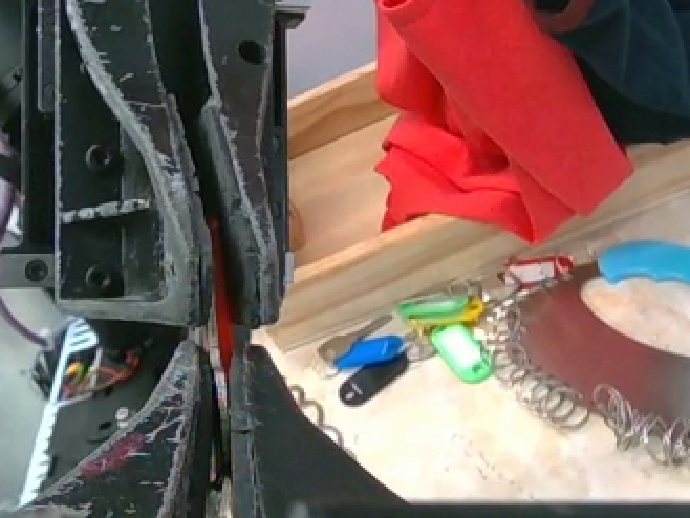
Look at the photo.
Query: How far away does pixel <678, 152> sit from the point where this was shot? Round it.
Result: about 20in
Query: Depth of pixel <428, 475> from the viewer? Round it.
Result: about 18in
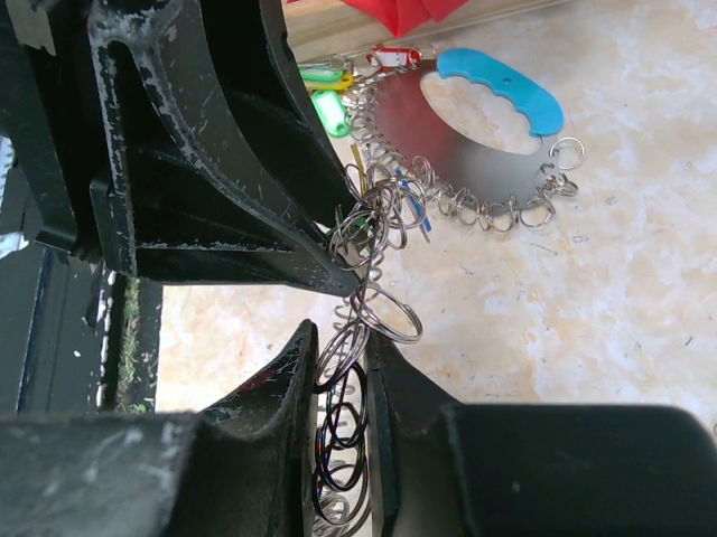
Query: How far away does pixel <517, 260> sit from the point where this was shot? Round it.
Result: about 12in
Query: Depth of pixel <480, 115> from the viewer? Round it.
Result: about 14in
